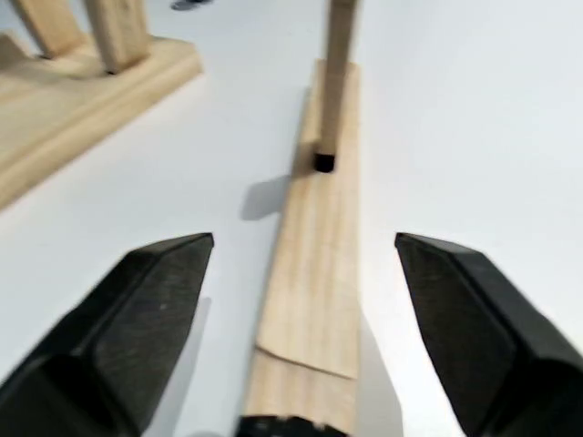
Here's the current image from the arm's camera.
Is the camera closer to the surface at (128, 28) than to the surface at (324, 343)? (Y/N)

N

Is the camera closer to the surface at (433, 262) than to the surface at (302, 235)? (Y/N)

Y

Is the camera closer to the surface at (44, 101) than to the surface at (266, 406)? (Y/N)

N

